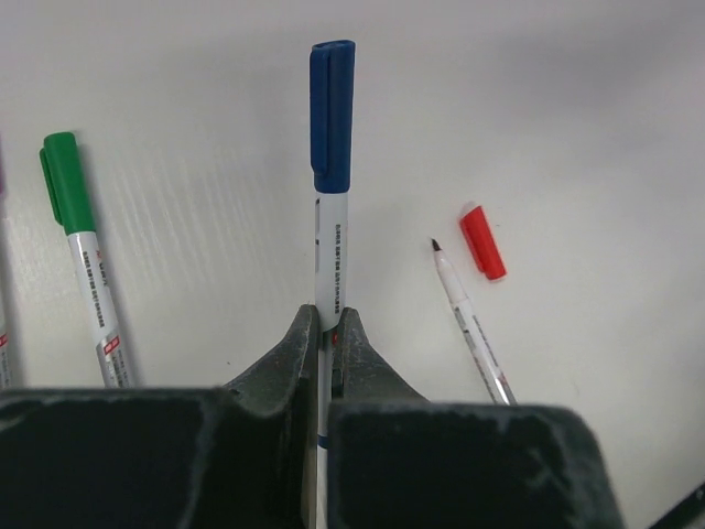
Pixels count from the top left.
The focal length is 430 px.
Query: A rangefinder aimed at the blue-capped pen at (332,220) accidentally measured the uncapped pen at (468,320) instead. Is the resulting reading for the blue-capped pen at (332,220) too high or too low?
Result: Too high.
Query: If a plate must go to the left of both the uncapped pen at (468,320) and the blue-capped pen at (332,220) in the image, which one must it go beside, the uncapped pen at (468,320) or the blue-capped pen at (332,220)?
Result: The blue-capped pen.
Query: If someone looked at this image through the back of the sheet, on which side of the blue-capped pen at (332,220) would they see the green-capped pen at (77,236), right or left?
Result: Right.
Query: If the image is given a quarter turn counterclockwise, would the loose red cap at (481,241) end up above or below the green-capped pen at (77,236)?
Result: Above.
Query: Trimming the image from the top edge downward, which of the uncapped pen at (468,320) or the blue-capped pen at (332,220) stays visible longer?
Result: The uncapped pen.
